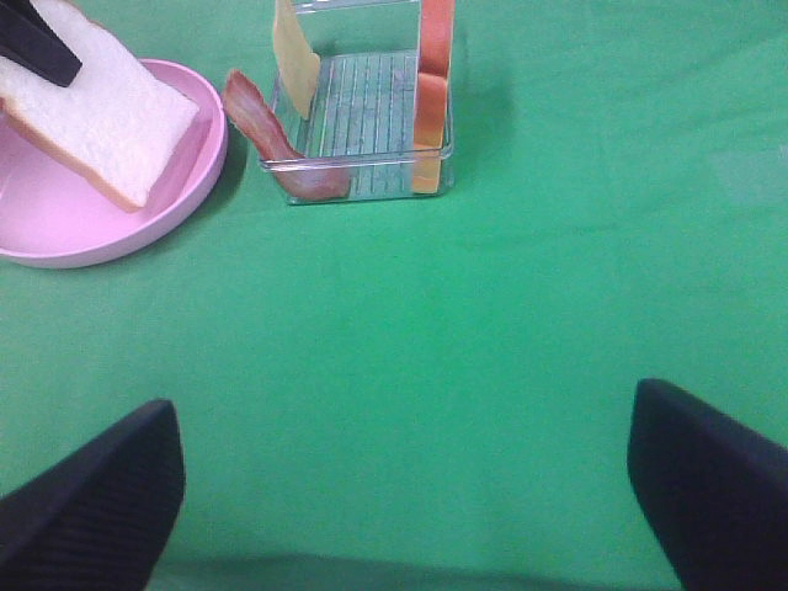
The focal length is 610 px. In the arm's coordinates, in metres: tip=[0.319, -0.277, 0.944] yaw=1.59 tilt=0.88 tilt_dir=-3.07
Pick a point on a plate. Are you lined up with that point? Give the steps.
Plate: pixel (58, 224)
Where the gripper would land if lowered straight down: (410, 548)
Error right in the image ~ -0.251 m
Error up in the image ~ 0.223 m
Image right, in the arm's axes = (cos(yaw), sin(yaw)) = (cos(1.59), sin(1.59)) = (-0.019, 1.000)
Image up, in the arm's axes = (-sin(yaw), cos(yaw)) = (-1.000, -0.019)
Move = error right * image right + error up * image up = -0.251 * (-0.019, 1.000) + 0.223 * (-1.000, -0.019) = (-0.218, -0.255) m
Goal = tip + move = (0.319, -0.277) + (-0.218, -0.255) = (0.101, -0.532) m
Distance to move = sqrt((-0.218)**2 + (-0.255)**2) = 0.335 m
Lined up (within 0.02 m)? 0.335 >= 0.02, so no
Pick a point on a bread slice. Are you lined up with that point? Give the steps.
Bread slice: pixel (113, 126)
Where the gripper would land if lowered straight down: (410, 548)
Error right in the image ~ -0.194 m
Error up in the image ~ 0.263 m
Image right, in the arm's axes = (cos(yaw), sin(yaw)) = (cos(1.59), sin(1.59)) = (-0.019, 1.000)
Image up, in the arm's axes = (-sin(yaw), cos(yaw)) = (-1.000, -0.019)
Move = error right * image right + error up * image up = -0.194 * (-0.019, 1.000) + 0.263 * (-1.000, -0.019) = (-0.259, -0.199) m
Goal = tip + move = (0.319, -0.277) + (-0.259, -0.199) = (0.060, -0.476) m
Distance to move = sqrt((-0.259)**2 + (-0.199)**2) = 0.327 m
Lined up (within 0.02 m)? 0.327 >= 0.02, so no
